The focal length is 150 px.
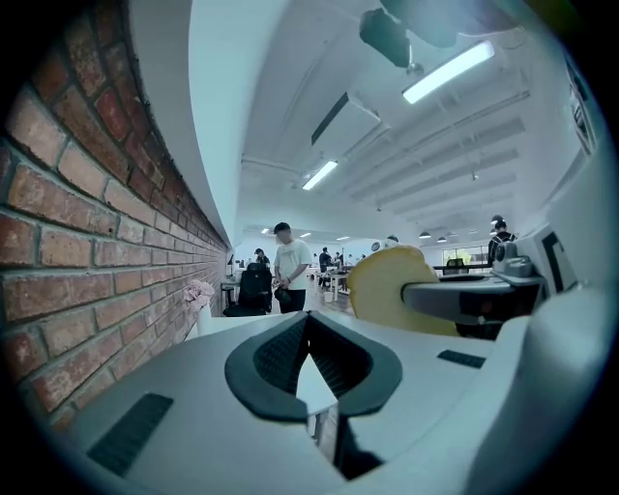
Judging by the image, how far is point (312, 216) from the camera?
4.17m

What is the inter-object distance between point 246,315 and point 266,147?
2604 mm

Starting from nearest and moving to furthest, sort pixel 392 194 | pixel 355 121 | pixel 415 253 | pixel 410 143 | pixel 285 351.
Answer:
pixel 285 351, pixel 415 253, pixel 355 121, pixel 410 143, pixel 392 194

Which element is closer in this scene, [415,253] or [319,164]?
[415,253]

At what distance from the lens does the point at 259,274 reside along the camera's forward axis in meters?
2.21

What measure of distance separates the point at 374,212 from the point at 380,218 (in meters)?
0.32

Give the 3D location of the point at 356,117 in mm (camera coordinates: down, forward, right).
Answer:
(-1462, 1318, 546)

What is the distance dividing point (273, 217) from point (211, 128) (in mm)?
3429

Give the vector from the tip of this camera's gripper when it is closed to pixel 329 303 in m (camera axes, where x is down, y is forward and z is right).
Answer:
(1.503, 3.543, 0.528)

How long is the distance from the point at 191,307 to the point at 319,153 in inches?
95.99

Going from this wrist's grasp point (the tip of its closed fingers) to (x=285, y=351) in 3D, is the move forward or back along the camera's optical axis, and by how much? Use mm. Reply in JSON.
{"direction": "back", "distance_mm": 34}

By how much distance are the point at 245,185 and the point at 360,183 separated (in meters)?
3.06

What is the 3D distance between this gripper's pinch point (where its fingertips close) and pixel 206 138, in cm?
50.6

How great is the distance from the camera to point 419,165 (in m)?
2.96

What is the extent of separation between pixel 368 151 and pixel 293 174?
165.9cm

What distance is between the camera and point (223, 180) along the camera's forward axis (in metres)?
0.78

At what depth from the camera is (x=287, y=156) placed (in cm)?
243.7

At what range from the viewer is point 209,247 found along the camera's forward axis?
3.905ft

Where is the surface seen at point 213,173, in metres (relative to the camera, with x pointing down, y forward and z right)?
(-0.284, 0.489, -0.383)

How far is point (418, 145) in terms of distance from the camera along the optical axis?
221.6 centimetres

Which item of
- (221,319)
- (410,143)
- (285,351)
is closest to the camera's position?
(285,351)

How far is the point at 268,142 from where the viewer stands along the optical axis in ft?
6.79

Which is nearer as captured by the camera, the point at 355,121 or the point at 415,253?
the point at 415,253

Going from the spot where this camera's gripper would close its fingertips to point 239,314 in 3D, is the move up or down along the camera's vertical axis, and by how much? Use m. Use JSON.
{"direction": "down", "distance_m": 0.825}

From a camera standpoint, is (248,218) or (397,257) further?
(248,218)

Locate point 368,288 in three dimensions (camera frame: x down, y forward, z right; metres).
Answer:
(0.049, 0.151, 0.066)

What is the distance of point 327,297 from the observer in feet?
12.73
